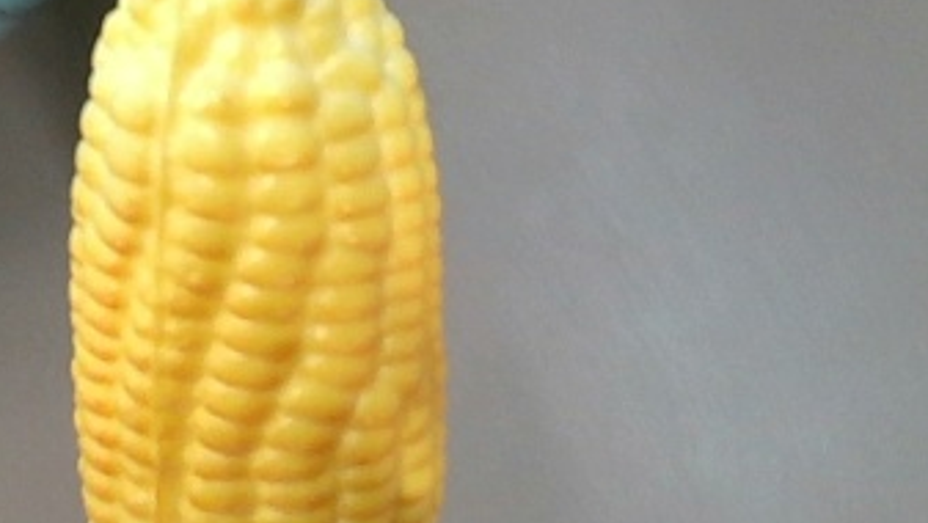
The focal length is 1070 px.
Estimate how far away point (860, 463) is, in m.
0.39
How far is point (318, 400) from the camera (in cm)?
11.1
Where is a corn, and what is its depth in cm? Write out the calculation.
Position in the image: (260, 353)
Opposite edges: (71, 290), (440, 278)
Apparent size = √((440 - 71)² + (290 - 278)²) = 369 px
True size ≈ 4.1 cm
Distance from the camera = focal length · true size / apparent size = 1070 · 4.1 / 369 = 11.9 cm
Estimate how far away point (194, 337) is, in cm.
10.9
